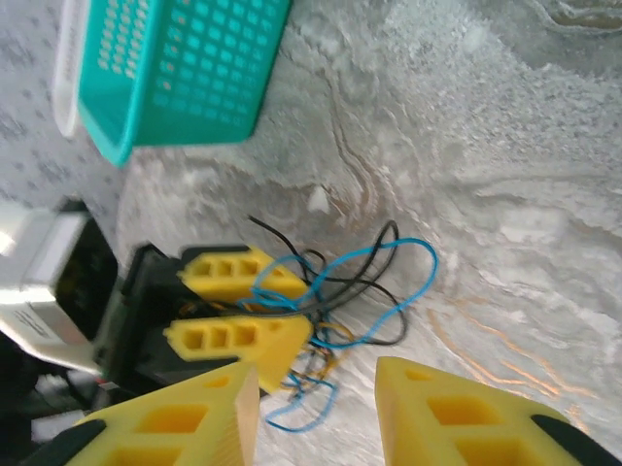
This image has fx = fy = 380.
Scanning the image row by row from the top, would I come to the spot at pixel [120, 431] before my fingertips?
no
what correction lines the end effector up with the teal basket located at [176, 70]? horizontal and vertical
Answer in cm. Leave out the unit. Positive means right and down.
-9.0, -6.3
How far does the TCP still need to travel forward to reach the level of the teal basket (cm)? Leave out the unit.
20.2
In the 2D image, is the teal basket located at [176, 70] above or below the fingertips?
above
